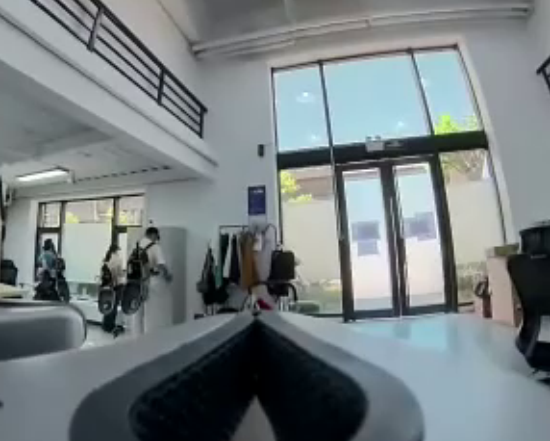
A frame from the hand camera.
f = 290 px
For this image, determine the depth of the spot at column 2, row 216. Answer in feet. Leave out the unit.
Answer: 4.9
How far does the camera sit from the spot at column 233, row 307? Answer in feet. Leave out the unit.
Answer: 14.1
What is the depth value of the spot at column 489, row 318? Answer in feet. Leave out the unit.
Answer: 11.6
Pick the nearer of the spot at column 18, row 110 and the spot at column 518, row 122.
Answer: spot at column 18, row 110
30 feet — is the spot at column 314, row 8 closer than that to the camera?
Answer: Yes
Tell me the distance from the camera to the spot at column 10, row 101. Answer in feet. Leave out the unit.
Answer: 7.0
Find the real distance, not the image one, between the spot at column 18, row 110 and the spot at column 233, row 307. Answer in feet. Leave out the unit.
Answer: 12.5
